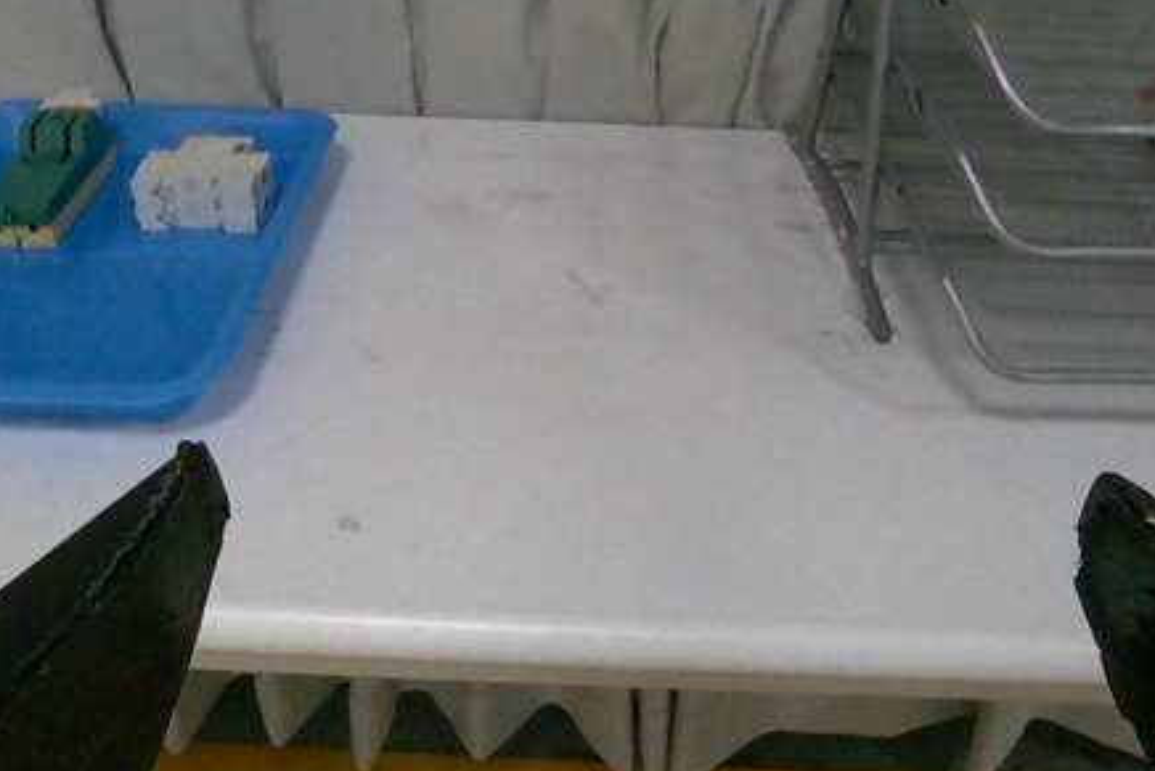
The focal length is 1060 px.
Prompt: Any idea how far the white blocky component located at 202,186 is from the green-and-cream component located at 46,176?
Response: Roughly 10.5 cm

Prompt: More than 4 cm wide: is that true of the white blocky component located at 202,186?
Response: Yes

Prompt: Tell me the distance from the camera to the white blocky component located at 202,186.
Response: Roughly 65.2 cm

